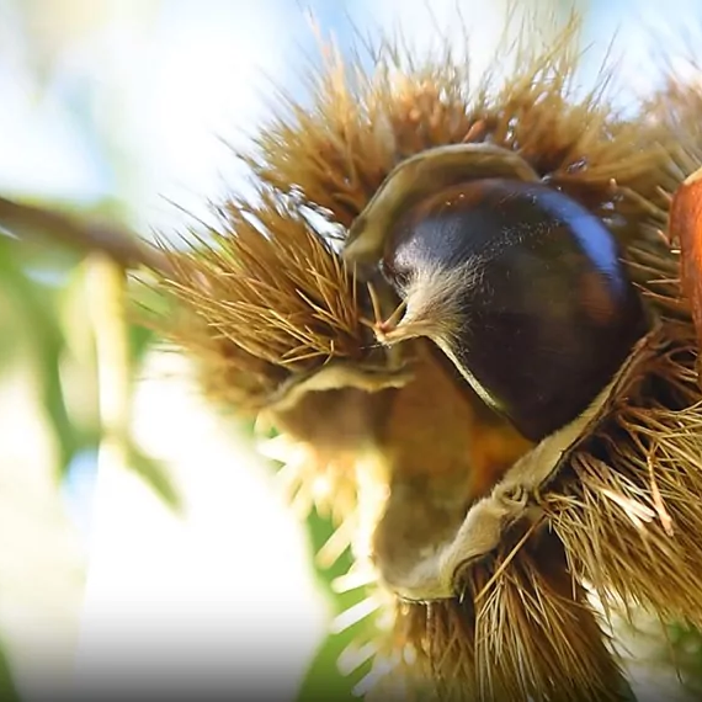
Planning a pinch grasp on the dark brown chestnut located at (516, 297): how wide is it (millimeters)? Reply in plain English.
The breadth of the dark brown chestnut located at (516, 297) is about 26 millimeters.
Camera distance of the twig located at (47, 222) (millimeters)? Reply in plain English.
The range from the camera to the twig located at (47, 222) is 196 millimeters.
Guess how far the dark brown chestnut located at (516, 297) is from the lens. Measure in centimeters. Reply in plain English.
The depth of the dark brown chestnut located at (516, 297) is 15.0 centimeters.
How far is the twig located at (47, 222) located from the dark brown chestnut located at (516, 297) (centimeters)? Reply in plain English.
The actual distance between the twig located at (47, 222) and the dark brown chestnut located at (516, 297) is close to 7.8 centimeters.
